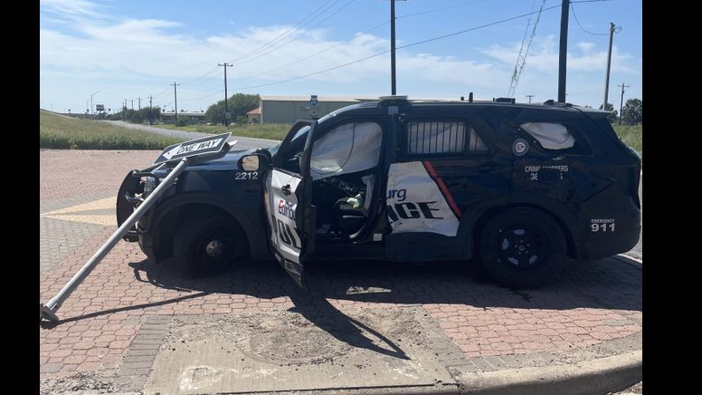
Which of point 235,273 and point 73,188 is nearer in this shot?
point 235,273

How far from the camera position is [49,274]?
625 centimetres

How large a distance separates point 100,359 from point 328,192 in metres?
2.77

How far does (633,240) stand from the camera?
5.88 metres

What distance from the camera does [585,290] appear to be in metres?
5.89

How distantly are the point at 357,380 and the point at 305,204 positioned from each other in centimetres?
145

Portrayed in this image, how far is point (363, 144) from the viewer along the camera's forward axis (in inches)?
233

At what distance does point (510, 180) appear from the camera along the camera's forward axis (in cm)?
572

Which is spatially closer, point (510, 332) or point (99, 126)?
point (510, 332)

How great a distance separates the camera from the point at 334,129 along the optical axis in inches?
232

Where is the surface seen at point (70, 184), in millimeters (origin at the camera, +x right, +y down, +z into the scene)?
(-6953, -325, 15125)

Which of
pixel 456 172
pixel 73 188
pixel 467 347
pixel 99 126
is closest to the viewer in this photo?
pixel 467 347

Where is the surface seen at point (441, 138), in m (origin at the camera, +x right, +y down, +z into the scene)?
(0.85, -0.56, 5.81)

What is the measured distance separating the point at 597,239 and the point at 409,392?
2937mm

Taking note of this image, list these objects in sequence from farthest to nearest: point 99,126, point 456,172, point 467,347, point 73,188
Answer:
1. point 99,126
2. point 73,188
3. point 456,172
4. point 467,347

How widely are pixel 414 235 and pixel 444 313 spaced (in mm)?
855

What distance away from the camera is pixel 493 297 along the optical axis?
18.3 feet

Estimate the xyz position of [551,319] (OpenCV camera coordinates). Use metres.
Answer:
(1.63, 0.99, 5.03)

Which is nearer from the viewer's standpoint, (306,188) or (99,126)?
(306,188)

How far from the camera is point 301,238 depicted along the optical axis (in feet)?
15.6

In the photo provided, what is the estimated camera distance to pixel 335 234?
5837 millimetres

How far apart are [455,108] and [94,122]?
75.6 metres

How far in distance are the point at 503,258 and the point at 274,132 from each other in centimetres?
5618
